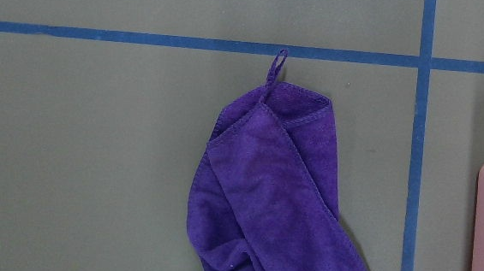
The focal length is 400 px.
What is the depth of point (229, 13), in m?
0.351
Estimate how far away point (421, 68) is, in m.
0.335
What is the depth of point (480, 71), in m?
0.330
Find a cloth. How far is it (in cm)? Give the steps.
Position in the image: (267, 235)
Edge pixels: (189, 203), (336, 170)
Size in the image = sqrt((336 - 189)^2 + (203 - 170)^2) = 151 px
Physical size: about 12.8 cm
Distance from the camera = focal length * physical size / size in the image = 400 * 12.8 / 151 = 33.9 cm
